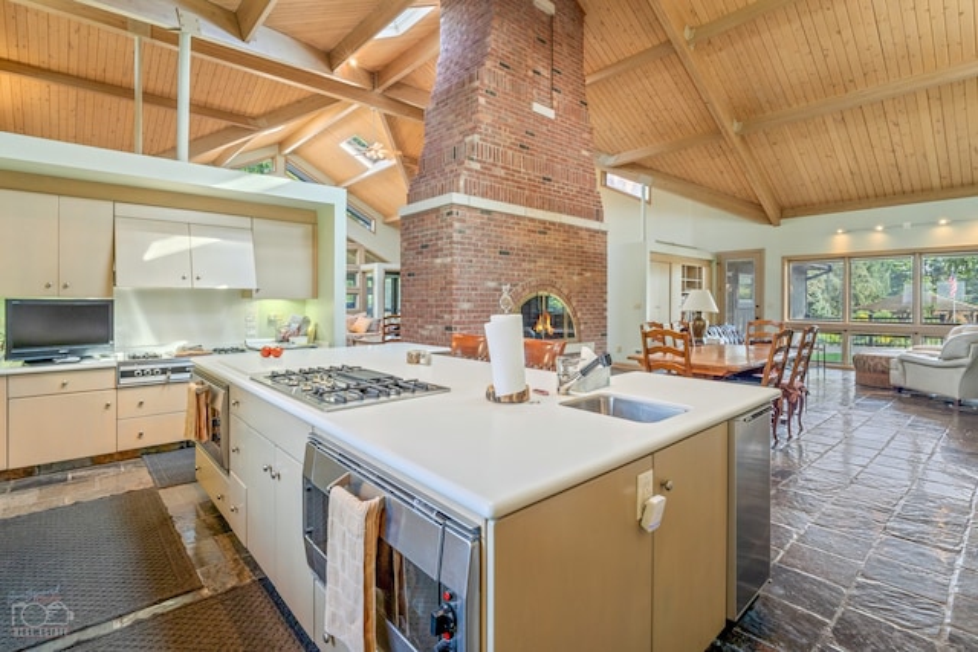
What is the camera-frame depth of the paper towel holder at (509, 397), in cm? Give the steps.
Opposite edges: (485, 393), (530, 396)
Real size across the view ≈ 15.8 cm
Size in the image = √((530 − 485)² + (396 − 393)²) = 45 px
Focal length ≈ 480 px
Depth = focal length × real size / size in the image = 480 × 15.8 / 45 = 168.5 cm
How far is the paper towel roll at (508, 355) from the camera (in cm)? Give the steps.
Opposite edges: (502, 314), (509, 395)
Real size across the view ≈ 27.9 cm
Size in the image = √((509 − 502)² + (395 − 314)²) = 81 px
Depth = focal length × real size / size in the image = 480 × 27.9 / 81 = 165.3 cm
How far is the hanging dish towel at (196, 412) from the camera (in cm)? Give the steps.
Opposite edges: (198, 382), (198, 442)
Real size across the view ≈ 31.8 cm
Size in the image = 442 − 382 = 60 px
Depth = focal length × real size / size in the image = 480 × 31.8 / 60 = 254.4 cm
